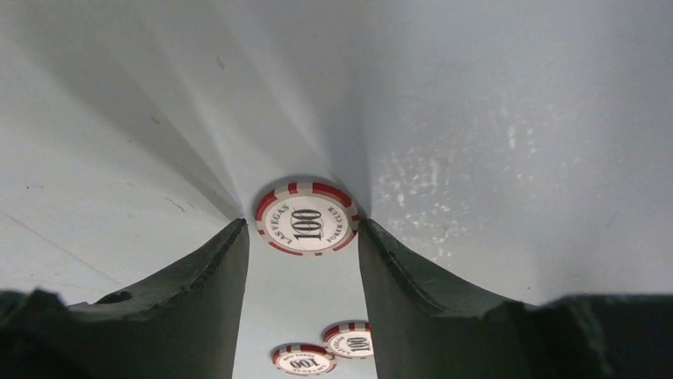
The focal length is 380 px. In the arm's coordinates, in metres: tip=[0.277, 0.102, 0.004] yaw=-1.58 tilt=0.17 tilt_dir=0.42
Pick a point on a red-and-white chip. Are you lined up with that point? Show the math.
Red-and-white chip: pixel (307, 216)
Going straight down, the gripper lands at: (301, 228)
Error right in the picture ≈ 0.003 m
Error up in the picture ≈ 0.007 m
Picture right, in the arm's axes = (cos(yaw), sin(yaw)) = (cos(-1.58), sin(-1.58)) = (-0.009, -1.000)
Picture up, in the arm's axes = (-sin(yaw), cos(yaw)) = (1.000, -0.009)
Move = error right × picture right + error up × picture up = 0.003 × (-0.009, -1.000) + 0.007 × (1.000, -0.009) = (0.007, -0.003) m
Target = tip + move = (0.277, 0.102) + (0.007, -0.003) = (0.284, 0.099) m
Length of the move = √(0.007² + (-0.003)²) = 0.008 m
Lined up (within 0.02 m)? 0.008 < 0.02, so yes
